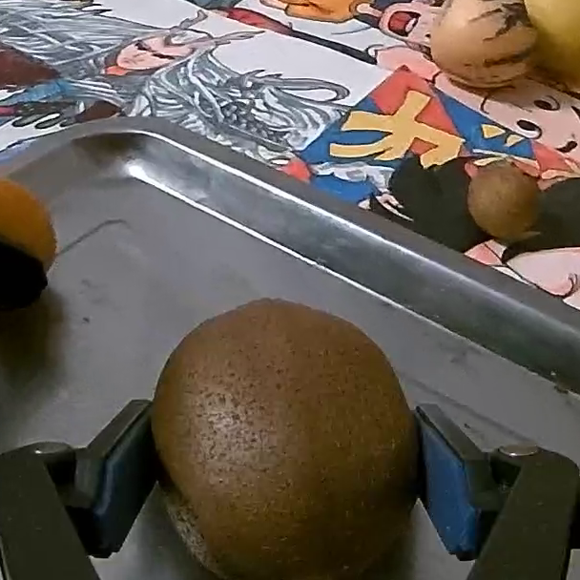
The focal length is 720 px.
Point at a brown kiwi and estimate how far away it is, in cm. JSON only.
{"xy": [284, 423], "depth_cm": 11.8}
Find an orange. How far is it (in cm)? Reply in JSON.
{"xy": [3, 207], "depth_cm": 19.4}
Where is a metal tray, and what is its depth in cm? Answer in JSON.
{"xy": [173, 229], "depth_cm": 24.1}
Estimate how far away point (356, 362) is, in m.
0.130
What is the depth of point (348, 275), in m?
0.227
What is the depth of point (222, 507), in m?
0.114
